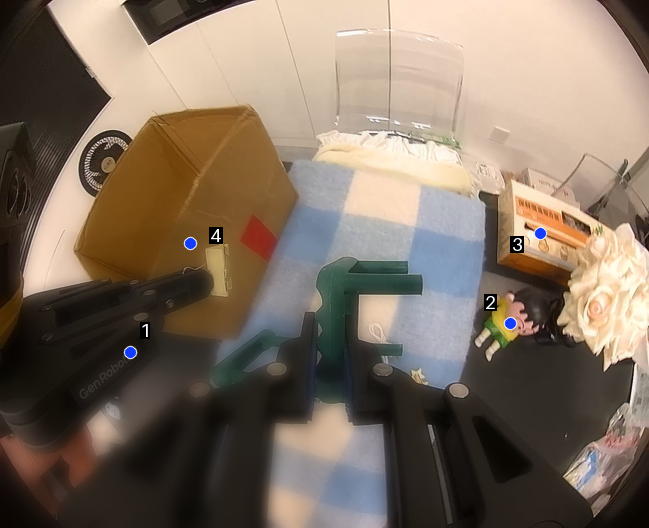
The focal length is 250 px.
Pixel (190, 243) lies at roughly 0.241 meters from the camera.
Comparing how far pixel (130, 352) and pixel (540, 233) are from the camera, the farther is pixel (540, 233).
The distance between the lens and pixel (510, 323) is 0.279 meters.
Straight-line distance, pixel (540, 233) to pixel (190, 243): 0.505 meters.
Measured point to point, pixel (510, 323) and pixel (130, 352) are 0.405 meters apart.
